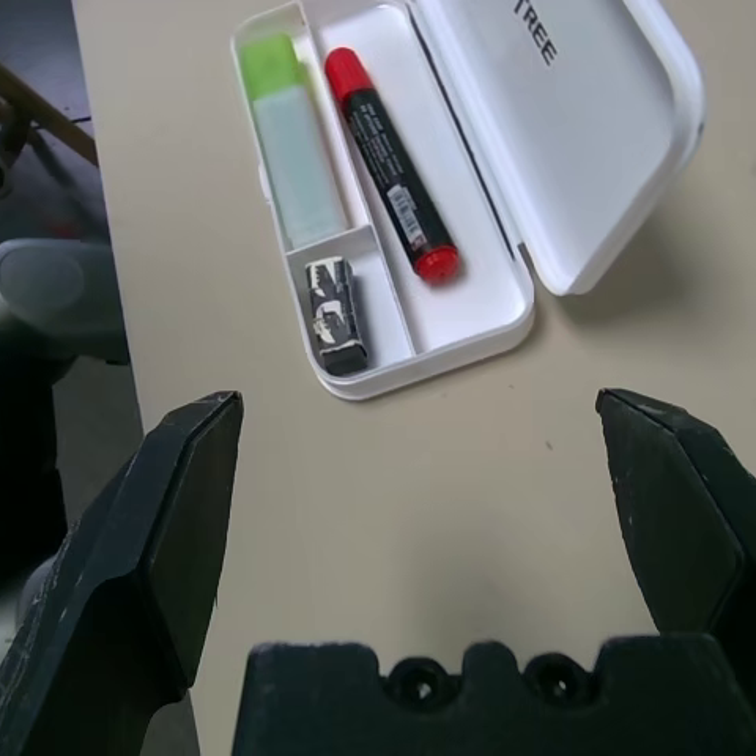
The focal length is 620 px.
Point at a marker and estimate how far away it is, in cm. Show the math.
Location: (388, 158)
Endpoints: (372, 175), (408, 157)
Apparent span = √((408 − 372)² + (175 − 157)²) = 40 px
Actual span ≈ 1.6 cm
Distance from the camera = focal length × actual span / apparent span = 620 × 1.6 / 40 = 24.8 cm
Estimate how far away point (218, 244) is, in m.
0.27
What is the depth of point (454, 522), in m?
0.21
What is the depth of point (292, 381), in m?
0.24
